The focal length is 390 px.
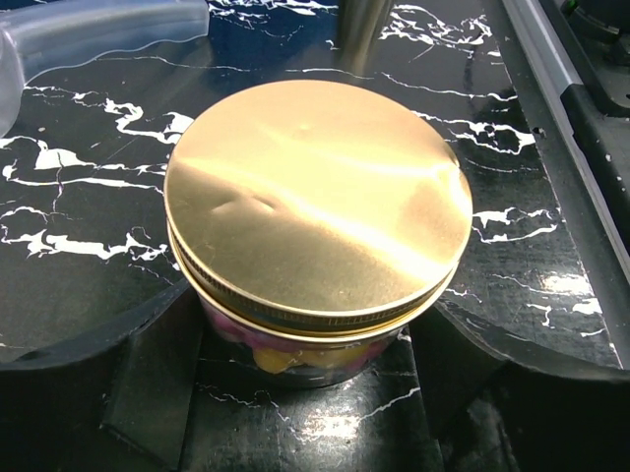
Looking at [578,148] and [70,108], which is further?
[578,148]

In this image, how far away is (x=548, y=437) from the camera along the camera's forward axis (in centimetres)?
6.1

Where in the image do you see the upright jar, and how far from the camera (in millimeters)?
(296, 357), 105 millimeters

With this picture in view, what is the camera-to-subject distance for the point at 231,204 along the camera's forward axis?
0.302 feet

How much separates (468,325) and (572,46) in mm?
280

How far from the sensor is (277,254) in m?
0.087

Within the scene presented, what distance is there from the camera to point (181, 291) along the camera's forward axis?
0.376 ft

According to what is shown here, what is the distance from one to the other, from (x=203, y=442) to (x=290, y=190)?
0.300 ft

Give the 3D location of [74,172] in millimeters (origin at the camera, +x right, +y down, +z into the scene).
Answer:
(-114, -32, 179)

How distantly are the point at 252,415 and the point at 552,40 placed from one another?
0.324 m

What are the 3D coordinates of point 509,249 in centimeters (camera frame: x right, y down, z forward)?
(9.2, 0.5, 18.1)

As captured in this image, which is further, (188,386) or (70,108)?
(70,108)

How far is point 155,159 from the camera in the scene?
188 mm

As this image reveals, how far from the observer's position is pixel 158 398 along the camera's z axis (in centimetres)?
9.6

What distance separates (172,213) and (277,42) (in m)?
0.201

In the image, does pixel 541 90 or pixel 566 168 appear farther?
pixel 541 90

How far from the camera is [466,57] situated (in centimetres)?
26.3

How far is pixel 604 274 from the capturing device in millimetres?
198
